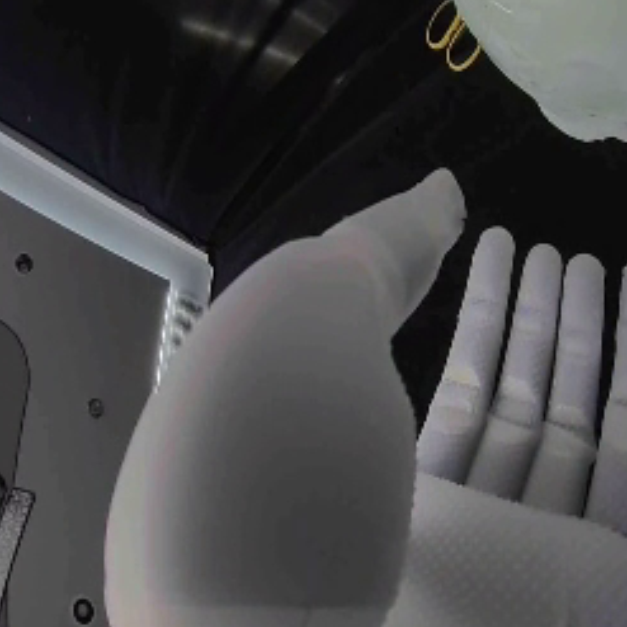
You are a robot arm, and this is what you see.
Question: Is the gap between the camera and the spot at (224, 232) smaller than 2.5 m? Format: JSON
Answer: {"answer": true}

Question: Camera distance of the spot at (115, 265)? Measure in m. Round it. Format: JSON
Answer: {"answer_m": 1.2}

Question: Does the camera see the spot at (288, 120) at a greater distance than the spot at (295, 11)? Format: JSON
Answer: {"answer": true}

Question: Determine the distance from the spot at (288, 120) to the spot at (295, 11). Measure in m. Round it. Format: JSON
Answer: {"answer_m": 0.3}

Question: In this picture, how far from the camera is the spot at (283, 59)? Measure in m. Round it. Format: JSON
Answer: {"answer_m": 1.1}

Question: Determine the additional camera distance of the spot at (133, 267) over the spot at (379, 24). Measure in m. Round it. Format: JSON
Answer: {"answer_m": 0.3}

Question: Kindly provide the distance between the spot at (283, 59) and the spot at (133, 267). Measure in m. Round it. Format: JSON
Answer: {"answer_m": 0.8}

